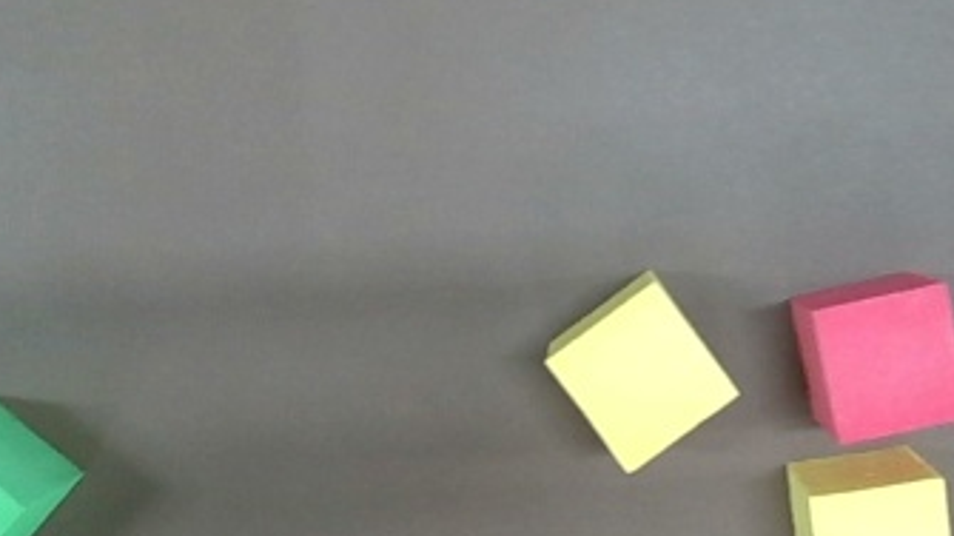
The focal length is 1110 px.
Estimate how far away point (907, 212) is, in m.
0.529
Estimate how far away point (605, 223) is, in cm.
52.9
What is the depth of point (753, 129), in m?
0.525
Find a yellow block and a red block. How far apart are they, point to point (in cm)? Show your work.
Yellow block: at (633, 366), depth ≈ 47.4 cm
Red block: at (881, 340), depth ≈ 47.5 cm
Difference in the image plane ≈ 10.7 cm
Depth difference = 47.5 - 47.4 = 0.1 cm
Total distance = sqrt(difference in the image plane^2 + depth difference^2) = sqrt(10.7^2 + 0.1^2) = 10.7 cm
